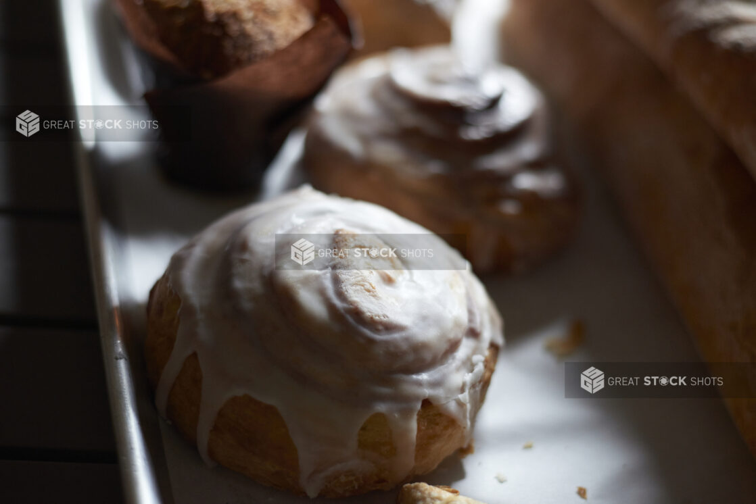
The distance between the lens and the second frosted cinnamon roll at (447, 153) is 40.9 cm.
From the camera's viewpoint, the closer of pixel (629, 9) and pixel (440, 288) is pixel (440, 288).
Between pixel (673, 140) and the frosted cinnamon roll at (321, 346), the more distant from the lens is pixel (673, 140).
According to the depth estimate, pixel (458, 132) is 41.0 cm from the camera.
